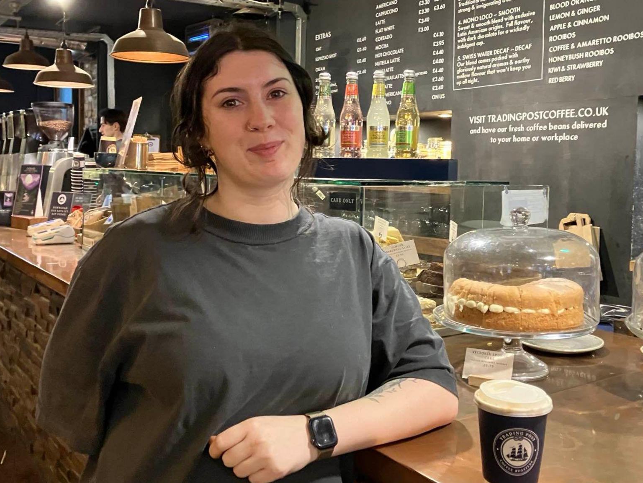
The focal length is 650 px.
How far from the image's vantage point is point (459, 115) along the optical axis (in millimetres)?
4612

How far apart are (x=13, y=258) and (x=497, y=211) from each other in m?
2.05

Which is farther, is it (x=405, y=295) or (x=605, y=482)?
(x=405, y=295)

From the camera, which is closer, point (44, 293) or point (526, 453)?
point (526, 453)

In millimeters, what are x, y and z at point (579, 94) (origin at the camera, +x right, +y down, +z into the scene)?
(1537, -873, 3824)

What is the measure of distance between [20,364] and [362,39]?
12.1ft

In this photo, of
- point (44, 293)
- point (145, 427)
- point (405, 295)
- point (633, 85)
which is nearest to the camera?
point (145, 427)

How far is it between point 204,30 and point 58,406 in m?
6.67

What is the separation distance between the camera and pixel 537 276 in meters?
1.66

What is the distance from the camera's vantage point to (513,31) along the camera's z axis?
418cm

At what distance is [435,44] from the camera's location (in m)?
4.78

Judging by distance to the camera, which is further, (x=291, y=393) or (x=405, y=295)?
(x=405, y=295)

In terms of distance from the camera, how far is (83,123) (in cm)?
989

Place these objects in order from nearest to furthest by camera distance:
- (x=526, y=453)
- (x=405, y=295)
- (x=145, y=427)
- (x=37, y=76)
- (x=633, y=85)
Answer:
(x=526, y=453) < (x=145, y=427) < (x=405, y=295) < (x=633, y=85) < (x=37, y=76)

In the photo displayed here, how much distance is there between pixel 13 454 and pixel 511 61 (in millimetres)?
3641

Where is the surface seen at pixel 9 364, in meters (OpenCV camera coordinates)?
(-1.62, 0.64, 3.48)

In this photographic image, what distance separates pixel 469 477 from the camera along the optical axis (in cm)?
103

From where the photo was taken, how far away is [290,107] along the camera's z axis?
51.1 inches

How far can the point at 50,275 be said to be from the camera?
2391 millimetres

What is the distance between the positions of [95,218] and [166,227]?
2216 mm

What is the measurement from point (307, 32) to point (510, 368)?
5.35 metres

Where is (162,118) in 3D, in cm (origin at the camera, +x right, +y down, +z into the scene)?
(-207, -160, 860)

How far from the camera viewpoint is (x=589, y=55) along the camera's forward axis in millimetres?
3758
